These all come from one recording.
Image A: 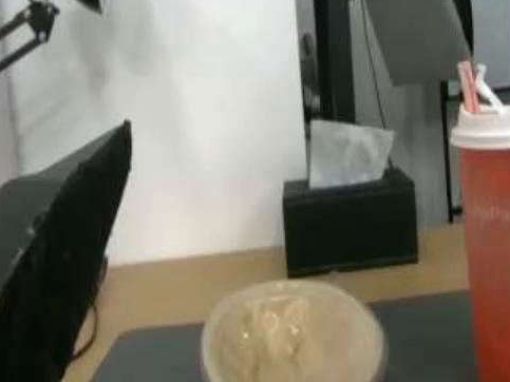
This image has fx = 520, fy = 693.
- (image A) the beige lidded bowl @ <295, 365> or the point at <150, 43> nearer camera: beige lidded bowl @ <295, 365>
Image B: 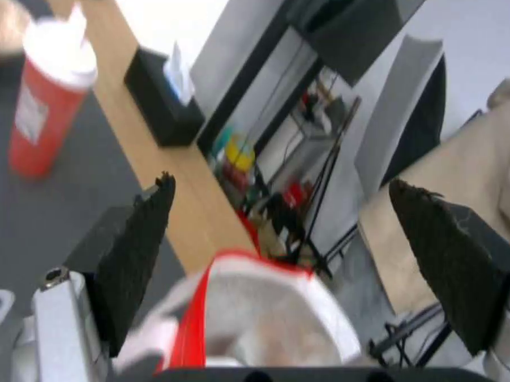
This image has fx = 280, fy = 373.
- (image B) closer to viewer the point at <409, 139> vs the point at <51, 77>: point at <51, 77>
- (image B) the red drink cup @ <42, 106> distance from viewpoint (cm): 40
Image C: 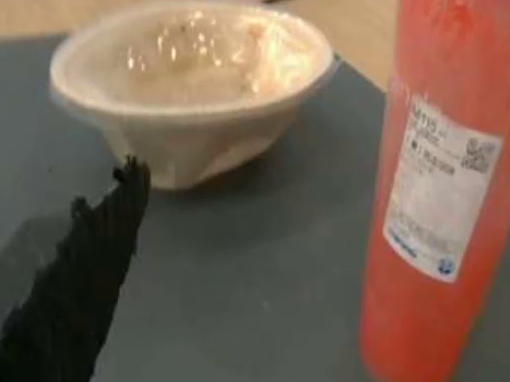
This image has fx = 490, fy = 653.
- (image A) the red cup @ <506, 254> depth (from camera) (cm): 42
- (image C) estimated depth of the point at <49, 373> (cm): 9
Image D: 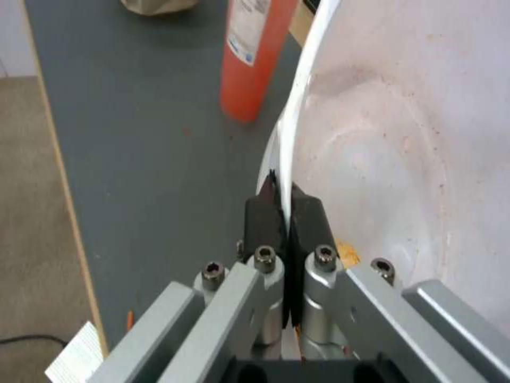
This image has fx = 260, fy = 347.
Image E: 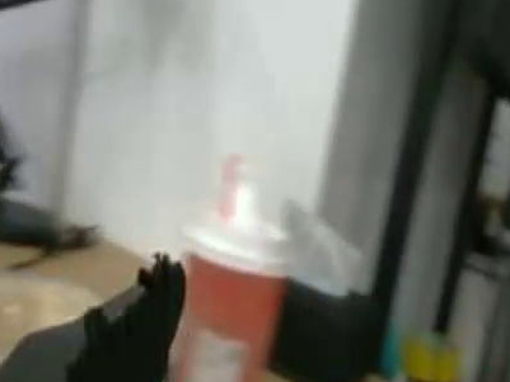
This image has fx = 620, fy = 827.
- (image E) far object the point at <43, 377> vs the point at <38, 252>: point at <38, 252>
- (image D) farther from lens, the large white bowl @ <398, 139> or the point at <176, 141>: point at <176, 141>
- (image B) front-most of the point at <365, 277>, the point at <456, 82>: point at <365, 277>
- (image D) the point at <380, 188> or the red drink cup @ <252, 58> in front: point at <380, 188>
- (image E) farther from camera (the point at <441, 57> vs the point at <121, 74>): point at <121, 74>
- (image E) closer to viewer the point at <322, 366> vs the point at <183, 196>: point at <322, 366>
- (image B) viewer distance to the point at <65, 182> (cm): 53
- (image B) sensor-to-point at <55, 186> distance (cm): 51
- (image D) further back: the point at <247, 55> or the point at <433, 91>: point at <247, 55>
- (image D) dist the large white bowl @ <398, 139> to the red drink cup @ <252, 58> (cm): 16
